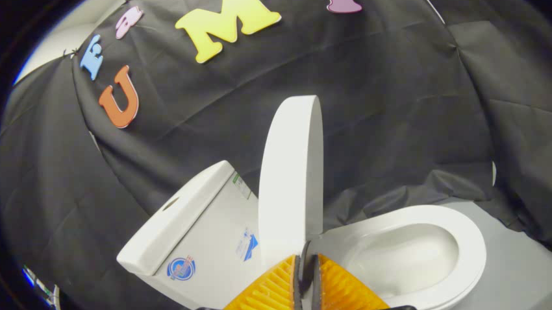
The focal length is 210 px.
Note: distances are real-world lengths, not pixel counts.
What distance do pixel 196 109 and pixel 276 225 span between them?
2.973ft

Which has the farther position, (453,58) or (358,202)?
(358,202)

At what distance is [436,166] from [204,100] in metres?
1.228

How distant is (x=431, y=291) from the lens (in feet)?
0.670

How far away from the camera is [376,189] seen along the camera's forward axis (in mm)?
1031

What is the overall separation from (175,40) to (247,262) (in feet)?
3.439

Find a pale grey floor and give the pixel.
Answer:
(523, 270)

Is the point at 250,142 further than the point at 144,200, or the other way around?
the point at 144,200

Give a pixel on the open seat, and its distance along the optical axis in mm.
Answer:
[459,262], 219 mm

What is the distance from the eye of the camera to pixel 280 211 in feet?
0.454

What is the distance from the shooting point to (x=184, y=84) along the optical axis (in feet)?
2.802

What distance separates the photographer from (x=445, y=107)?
0.721m

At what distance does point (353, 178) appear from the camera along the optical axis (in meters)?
1.023

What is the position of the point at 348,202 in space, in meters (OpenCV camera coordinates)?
(0.400, 0.299, 1.090)

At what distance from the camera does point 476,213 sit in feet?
1.937

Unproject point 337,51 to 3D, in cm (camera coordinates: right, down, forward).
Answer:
(23.4, -51.0, 75.3)

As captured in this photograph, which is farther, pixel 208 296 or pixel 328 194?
pixel 328 194

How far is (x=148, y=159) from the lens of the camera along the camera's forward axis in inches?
40.76

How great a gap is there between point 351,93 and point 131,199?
150.3cm

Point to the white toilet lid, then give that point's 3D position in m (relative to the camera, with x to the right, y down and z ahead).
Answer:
[291,179], at (0.011, 0.019, 0.144)
